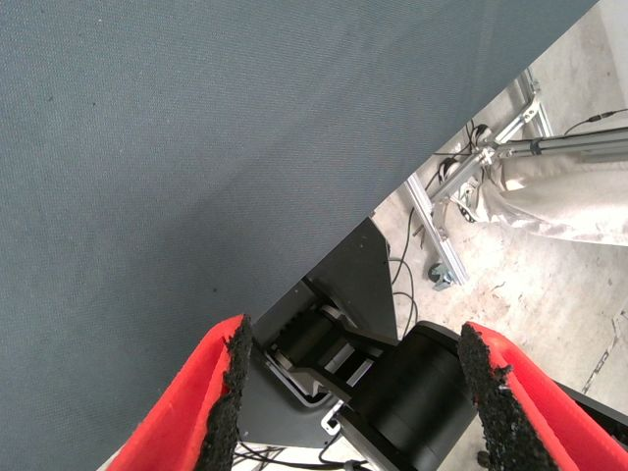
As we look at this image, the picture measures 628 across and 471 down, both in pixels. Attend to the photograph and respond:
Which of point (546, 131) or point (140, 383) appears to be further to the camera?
point (546, 131)

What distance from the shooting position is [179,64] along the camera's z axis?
16.1 cm

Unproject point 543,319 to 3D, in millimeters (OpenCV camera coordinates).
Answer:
(1121, 404, 1908)

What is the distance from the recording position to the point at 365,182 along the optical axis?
0.213 meters

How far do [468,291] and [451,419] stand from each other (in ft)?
4.138

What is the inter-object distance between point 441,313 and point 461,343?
1541 millimetres

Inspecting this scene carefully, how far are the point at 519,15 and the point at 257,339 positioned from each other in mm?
769

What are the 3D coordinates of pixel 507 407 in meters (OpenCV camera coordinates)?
(0.036, 0.032, 0.073)

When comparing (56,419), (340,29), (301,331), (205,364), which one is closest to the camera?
(205,364)

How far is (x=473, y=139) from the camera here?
150.3 cm

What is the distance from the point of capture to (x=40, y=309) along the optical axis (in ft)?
0.482

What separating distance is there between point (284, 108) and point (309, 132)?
18 mm

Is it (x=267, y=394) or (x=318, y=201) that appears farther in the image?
(x=267, y=394)

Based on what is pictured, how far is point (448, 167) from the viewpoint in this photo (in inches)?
56.76

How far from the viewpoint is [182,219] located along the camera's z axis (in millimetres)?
168

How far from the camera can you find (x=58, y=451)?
15.5cm

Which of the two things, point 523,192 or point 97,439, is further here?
point 523,192

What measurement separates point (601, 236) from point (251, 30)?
4.349 feet

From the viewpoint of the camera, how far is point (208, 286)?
0.580 feet

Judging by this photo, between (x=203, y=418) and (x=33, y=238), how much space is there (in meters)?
0.121

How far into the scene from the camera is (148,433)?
0.204 ft

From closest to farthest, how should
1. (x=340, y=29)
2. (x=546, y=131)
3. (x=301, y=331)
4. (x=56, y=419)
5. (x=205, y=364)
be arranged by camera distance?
(x=205, y=364)
(x=56, y=419)
(x=340, y=29)
(x=301, y=331)
(x=546, y=131)

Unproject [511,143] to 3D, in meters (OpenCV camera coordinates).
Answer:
(0.671, -0.335, 1.331)
